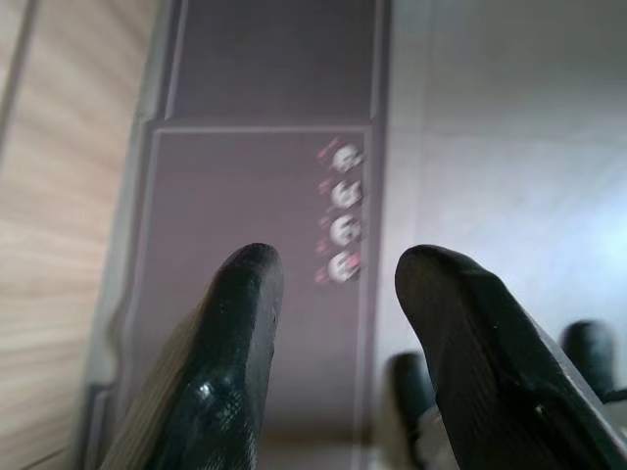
How far is the surface at 72,133 to the surface at 504,106?
Close to 75.0 cm.
How far is the surface at 413,114 to the surface at 78,67?
Close to 56.4 cm.
How far is the surface at 468,284 to the surface at 132,261?
Close to 78.1 cm.
How far does the surface at 72,133 lie from the point of view of this shot?
About 60.9 cm.
Looking at this photo, what's the depth of the surface at 504,106?
Approximately 73.7 cm.
What is the depth value of the surface at 413,114?
Its depth is about 72.8 cm.
